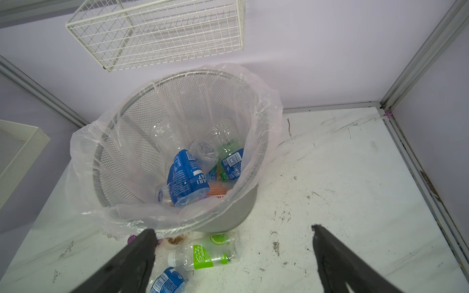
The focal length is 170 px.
Query: Treating the picture as a map oriented with south at the top, which is further south: the blue label at [186, 177] or the green label at [202, 259]?
Result: The blue label
Query: From the wrist camera's view, on which side of the gripper, right or left, could another object sit while sharing the green label at [202, 259]'s side?
Result: Left
